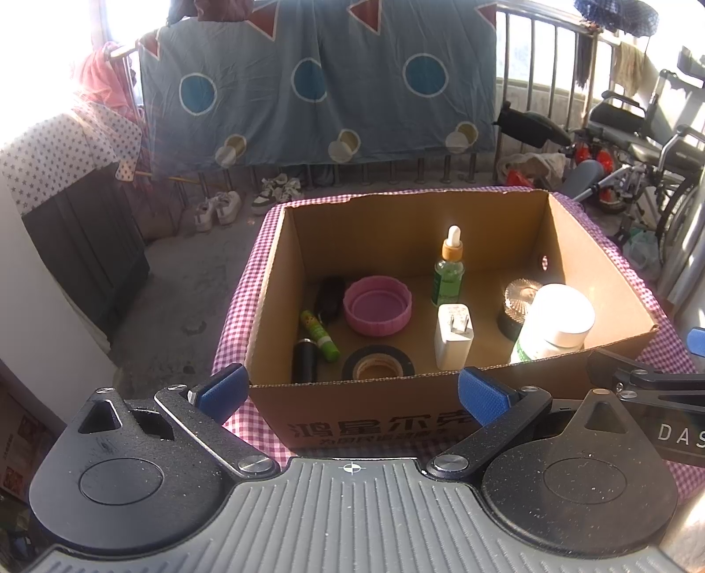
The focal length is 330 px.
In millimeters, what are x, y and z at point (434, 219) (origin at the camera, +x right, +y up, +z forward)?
(85, 75, 338)

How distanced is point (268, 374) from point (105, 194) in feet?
3.56

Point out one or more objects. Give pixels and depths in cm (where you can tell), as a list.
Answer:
- pink lid (377, 304): 35.0 cm
- ribbed glass lid (520, 296)
- white plug adapter (452, 337): 26.4 cm
- white-capped jar (556, 319): 19.4 cm
- green dropper bottle (449, 273): 31.6 cm
- open cardboard box (375, 423): 21.3 cm

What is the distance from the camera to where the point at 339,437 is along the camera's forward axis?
22.9cm

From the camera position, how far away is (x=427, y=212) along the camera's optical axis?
333mm

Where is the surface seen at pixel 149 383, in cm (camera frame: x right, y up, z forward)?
(-60.9, -27.6, 82.3)

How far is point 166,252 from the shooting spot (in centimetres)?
132.5

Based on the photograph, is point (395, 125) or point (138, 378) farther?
point (395, 125)

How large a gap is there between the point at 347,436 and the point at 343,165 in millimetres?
1527

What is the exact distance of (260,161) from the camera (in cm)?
147.6

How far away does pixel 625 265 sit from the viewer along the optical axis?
1.209 feet

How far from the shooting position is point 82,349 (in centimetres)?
69.0

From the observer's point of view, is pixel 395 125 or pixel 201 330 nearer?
pixel 201 330

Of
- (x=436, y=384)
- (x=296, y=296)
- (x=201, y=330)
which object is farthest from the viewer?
(x=201, y=330)

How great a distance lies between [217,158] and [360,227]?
4.642 feet

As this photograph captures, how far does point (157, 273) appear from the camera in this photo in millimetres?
1210

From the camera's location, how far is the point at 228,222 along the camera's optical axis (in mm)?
1448

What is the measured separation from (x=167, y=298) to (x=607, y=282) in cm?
125.8
